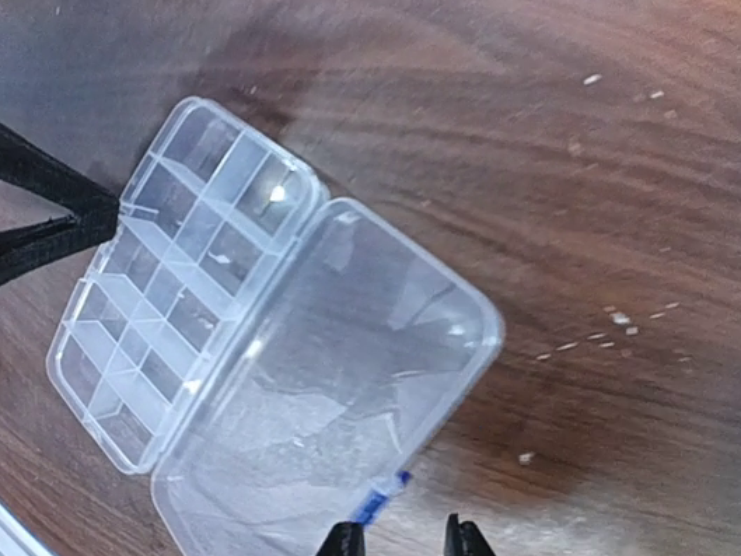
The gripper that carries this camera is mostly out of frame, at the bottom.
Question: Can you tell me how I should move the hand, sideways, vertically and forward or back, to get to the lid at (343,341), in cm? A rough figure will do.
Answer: left by 2 centimetres, then up by 1 centimetre, then forward by 7 centimetres

